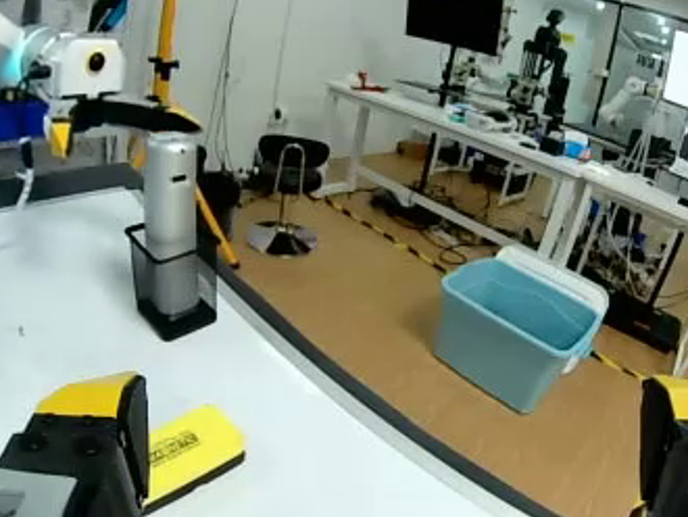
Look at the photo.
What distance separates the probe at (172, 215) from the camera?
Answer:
391 mm
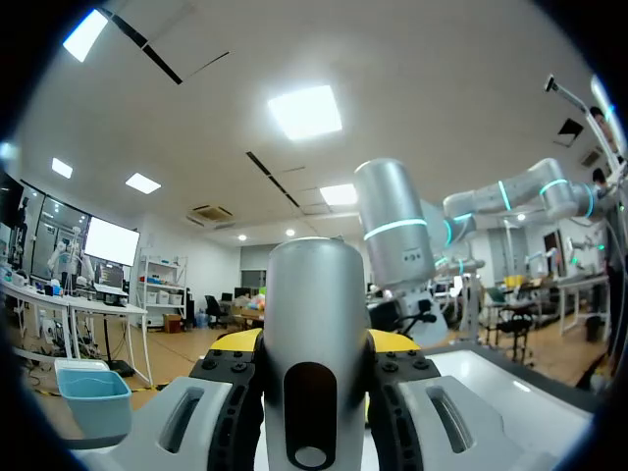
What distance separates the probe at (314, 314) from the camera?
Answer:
80 mm
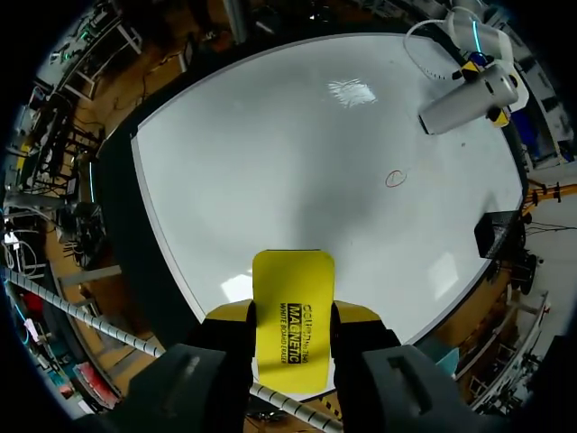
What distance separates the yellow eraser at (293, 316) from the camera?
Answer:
97 mm
